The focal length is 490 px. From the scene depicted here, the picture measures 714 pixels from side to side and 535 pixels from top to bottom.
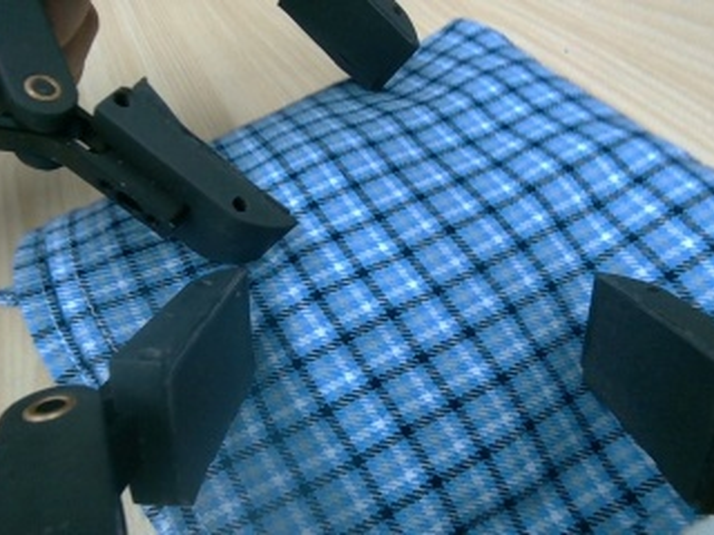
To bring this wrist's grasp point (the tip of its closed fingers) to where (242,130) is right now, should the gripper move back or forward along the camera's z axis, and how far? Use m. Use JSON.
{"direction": "forward", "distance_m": 0.029}

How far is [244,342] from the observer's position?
84 mm

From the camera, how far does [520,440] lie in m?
0.094

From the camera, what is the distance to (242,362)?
0.272 feet

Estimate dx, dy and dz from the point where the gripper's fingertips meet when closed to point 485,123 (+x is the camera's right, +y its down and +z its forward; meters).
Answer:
(0.021, -0.044, 0.013)

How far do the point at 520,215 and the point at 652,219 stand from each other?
1.11 inches

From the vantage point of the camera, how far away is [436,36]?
0.524 feet

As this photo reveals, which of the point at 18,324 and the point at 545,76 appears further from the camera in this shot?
the point at 18,324

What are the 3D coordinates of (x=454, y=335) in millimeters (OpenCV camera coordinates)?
(20, 14, 99)

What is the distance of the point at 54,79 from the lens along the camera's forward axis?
0.273 feet

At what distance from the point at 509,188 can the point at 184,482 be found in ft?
0.293

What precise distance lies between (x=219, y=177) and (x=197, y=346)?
0.126 ft

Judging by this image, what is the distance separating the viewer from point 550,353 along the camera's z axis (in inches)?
3.92

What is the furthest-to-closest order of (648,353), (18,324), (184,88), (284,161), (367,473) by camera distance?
(184,88) → (18,324) → (284,161) → (367,473) → (648,353)

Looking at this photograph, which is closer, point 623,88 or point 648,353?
point 648,353

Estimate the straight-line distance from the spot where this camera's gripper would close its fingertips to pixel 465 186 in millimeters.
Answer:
28

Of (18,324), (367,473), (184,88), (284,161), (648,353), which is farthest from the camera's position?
(184,88)

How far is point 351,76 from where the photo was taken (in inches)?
6.09

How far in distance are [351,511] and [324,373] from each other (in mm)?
26

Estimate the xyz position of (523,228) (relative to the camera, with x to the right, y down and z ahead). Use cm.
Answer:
(3.8, -0.9, 10.8)

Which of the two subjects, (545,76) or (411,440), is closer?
(411,440)

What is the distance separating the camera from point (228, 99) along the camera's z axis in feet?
0.724

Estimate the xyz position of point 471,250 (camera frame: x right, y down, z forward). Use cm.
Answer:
(2.6, -0.4, 10.7)

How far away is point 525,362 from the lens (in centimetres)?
9.9

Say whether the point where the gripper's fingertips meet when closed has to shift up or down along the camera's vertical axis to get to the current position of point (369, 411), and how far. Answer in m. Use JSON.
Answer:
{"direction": "down", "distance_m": 0.021}

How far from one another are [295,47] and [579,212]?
177mm

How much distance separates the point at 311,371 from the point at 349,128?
0.066 metres
